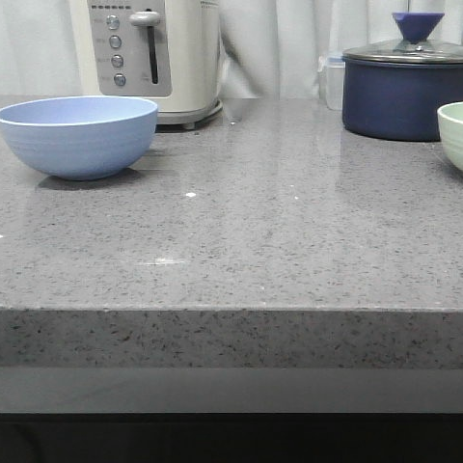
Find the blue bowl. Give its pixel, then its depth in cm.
(74, 138), 37.1 cm
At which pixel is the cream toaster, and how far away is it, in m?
(164, 54), 0.543 m
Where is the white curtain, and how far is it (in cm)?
(269, 48), 83.7 cm
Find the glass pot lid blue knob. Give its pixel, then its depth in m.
(418, 26), 0.551 m
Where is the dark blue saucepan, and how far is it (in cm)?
(386, 101), 53.3 cm
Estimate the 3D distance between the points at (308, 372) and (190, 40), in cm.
42.6
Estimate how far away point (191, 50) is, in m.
0.55
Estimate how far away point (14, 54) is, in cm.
80.2
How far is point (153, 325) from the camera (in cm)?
24.7
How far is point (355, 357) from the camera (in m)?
0.26
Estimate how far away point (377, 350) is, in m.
0.25
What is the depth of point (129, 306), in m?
0.24
